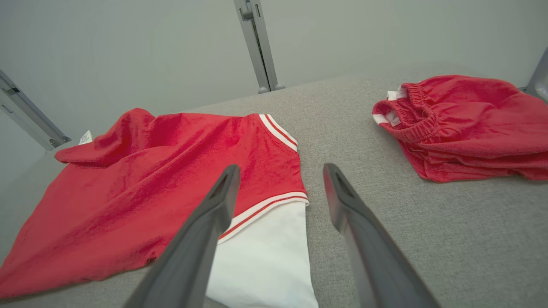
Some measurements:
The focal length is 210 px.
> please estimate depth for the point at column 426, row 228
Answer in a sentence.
It's 18.9cm away.
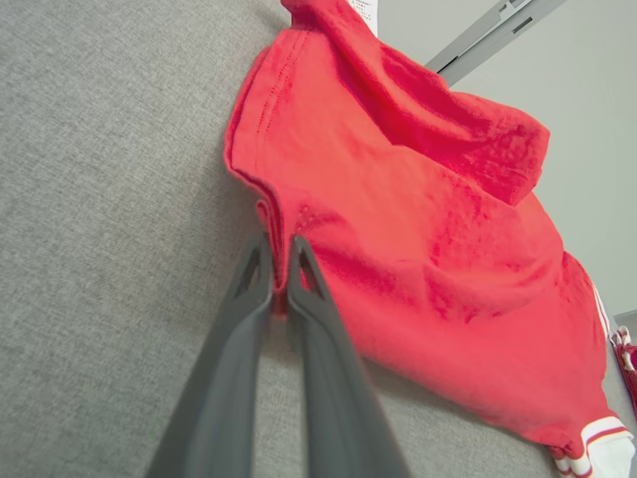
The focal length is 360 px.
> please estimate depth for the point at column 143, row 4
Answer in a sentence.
It's 16.7cm away.
